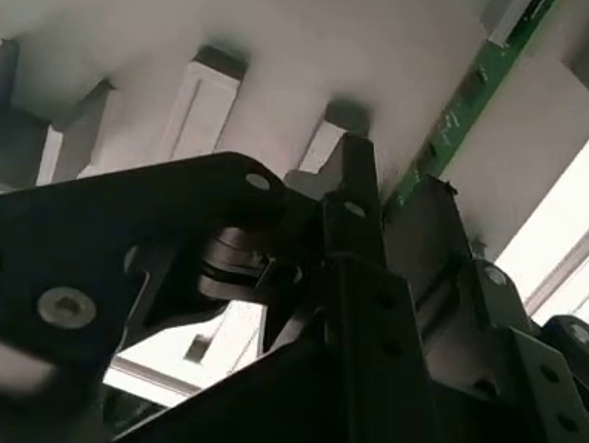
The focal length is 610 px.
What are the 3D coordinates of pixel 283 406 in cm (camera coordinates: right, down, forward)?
(-0.1, 2.3, 7.7)

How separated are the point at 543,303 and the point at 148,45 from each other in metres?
0.192

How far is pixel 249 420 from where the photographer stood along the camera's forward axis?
73 mm

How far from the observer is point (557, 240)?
0.241 m

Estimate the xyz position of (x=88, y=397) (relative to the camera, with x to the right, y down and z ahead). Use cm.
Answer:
(-2.4, 2.1, 7.3)

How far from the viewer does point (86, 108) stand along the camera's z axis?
0.204m

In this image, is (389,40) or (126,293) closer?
(126,293)

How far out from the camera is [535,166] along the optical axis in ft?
0.715

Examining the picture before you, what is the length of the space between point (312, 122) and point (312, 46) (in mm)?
27

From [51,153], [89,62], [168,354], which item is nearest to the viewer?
[51,153]

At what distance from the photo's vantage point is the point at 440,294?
0.126 m

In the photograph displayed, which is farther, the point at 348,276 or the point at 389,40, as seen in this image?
the point at 389,40

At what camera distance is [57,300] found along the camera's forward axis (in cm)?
7.5

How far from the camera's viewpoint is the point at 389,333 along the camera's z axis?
0.281 ft

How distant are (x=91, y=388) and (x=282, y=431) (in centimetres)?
2.3

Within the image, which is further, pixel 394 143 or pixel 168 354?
pixel 168 354

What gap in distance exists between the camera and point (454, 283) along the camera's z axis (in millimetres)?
122

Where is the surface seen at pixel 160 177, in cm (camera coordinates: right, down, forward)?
(-2.2, -0.7, 10.5)

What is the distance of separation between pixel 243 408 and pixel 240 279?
4.2cm

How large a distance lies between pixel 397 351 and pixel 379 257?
28mm

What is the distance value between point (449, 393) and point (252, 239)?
46 mm

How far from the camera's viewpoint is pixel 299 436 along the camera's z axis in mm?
74

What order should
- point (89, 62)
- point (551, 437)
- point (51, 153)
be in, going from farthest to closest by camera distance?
point (89, 62)
point (51, 153)
point (551, 437)
